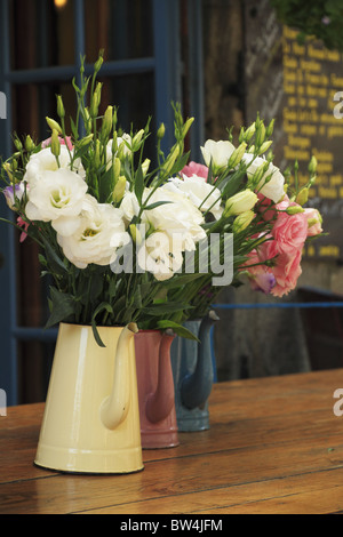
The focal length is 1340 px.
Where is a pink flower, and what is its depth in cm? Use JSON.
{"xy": [281, 265], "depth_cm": 211.5}
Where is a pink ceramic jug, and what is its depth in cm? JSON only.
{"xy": [156, 390], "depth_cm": 206.2}
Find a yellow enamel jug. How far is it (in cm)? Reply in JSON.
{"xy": [92, 403], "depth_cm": 187.2}
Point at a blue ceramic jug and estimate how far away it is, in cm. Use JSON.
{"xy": [193, 375], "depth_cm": 219.8}
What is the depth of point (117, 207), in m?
1.842
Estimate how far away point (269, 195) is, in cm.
201.8
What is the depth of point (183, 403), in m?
2.229
